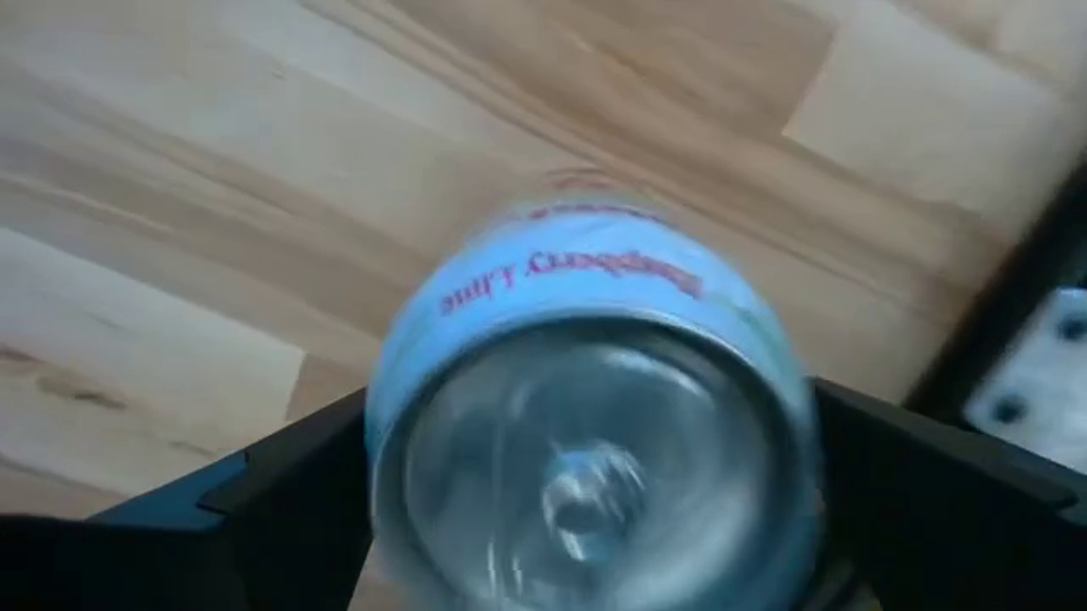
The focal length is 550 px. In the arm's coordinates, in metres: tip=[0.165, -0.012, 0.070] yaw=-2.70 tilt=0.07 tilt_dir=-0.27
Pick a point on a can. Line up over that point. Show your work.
Can: pixel (595, 440)
Where the gripper would land: (607, 400)
Offset right in the image ≈ -0.003 m
Offset up in the image ≈ 0.007 m (measured in the arm's xy plane; from this camera angle, the point appears below the landing spot)
Image right, in the arm's axes = (cos(yaw), sin(yaw)) = (cos(-2.70), sin(-2.70)) = (-0.904, -0.427)
Image up, in the arm's axes = (-sin(yaw), cos(yaw)) = (0.427, -0.904)
Move = offset right × image right + offset up × image up = -0.003 × (-0.904, -0.427) + 0.007 × (0.427, -0.904) = (0.006, -0.005) m
Target = tip + move = (0.165, -0.012) + (0.006, -0.005) = (0.171, -0.017) m
Length of the move = √(0.006² + (-0.005)²) = 0.008 m
Lined up already (within 0.02 m)? 0.008 < 0.02, so yes
